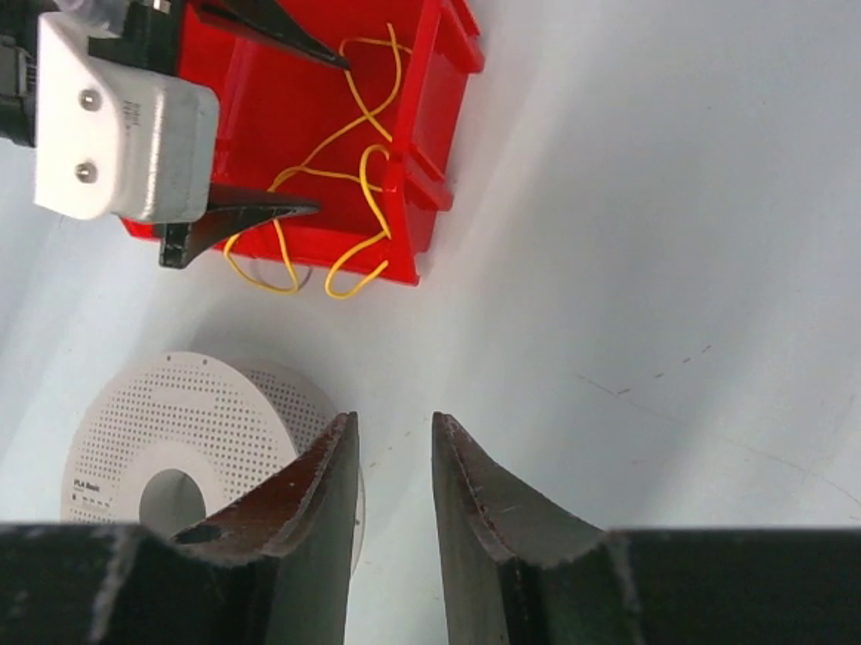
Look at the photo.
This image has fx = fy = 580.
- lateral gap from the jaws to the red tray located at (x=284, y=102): 7.5 cm to the left
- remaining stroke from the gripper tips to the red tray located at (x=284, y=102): 29.3 cm
